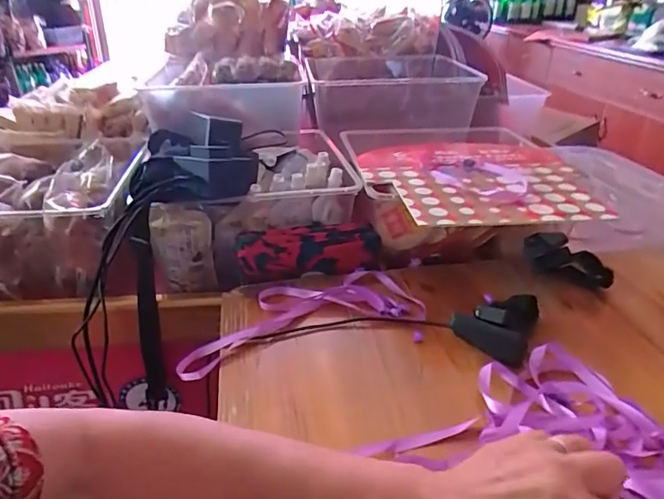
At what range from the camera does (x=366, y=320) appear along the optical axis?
0.535 metres

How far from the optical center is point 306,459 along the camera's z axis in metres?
0.282

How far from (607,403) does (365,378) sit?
0.219 meters

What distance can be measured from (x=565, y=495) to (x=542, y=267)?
38.5cm

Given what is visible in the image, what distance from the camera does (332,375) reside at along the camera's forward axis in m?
0.522

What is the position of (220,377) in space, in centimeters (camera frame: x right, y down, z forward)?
(-11.3, 12.9, 49.1)

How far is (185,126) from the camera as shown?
770mm

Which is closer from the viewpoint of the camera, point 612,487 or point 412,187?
point 612,487

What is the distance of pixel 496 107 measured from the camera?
1.210m

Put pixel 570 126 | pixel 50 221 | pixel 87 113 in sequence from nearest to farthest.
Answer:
pixel 50 221 → pixel 87 113 → pixel 570 126

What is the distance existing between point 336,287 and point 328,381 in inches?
4.42

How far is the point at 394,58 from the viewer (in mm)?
1179

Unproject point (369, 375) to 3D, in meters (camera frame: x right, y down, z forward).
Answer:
(0.040, 0.133, 0.523)

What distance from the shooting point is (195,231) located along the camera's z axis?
0.628 meters

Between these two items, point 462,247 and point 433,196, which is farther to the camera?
point 462,247

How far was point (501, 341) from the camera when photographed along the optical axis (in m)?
0.484

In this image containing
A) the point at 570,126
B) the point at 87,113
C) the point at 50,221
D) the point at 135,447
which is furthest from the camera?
the point at 570,126

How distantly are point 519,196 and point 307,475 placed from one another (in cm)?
44.3

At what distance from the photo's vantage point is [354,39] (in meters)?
1.102

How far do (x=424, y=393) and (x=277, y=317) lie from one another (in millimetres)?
175

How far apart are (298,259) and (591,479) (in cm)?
37.5

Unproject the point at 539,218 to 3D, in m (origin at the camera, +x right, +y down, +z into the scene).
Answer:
(0.228, -0.034, 0.553)

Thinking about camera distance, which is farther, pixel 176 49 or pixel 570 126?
pixel 570 126
